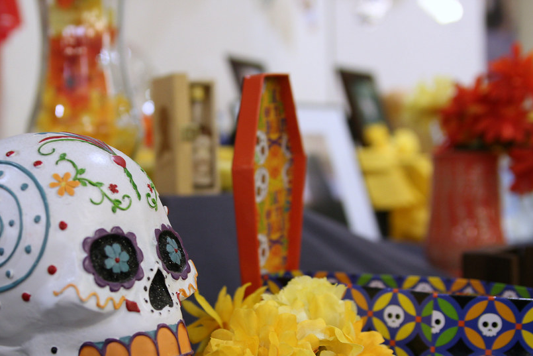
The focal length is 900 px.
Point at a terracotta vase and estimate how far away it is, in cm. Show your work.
Pixel: (463, 207)
Edge pixels: (450, 274), (473, 151)
Apparent size = √((473 - 450)² + (274 - 151)²) = 125 px
True size ≈ 16.3 cm
Depth = focal length · true size / apparent size = 900 · 16.3 / 125 = 117.4 cm
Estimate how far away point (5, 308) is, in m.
0.626
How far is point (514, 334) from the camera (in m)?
0.734
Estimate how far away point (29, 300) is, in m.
0.620
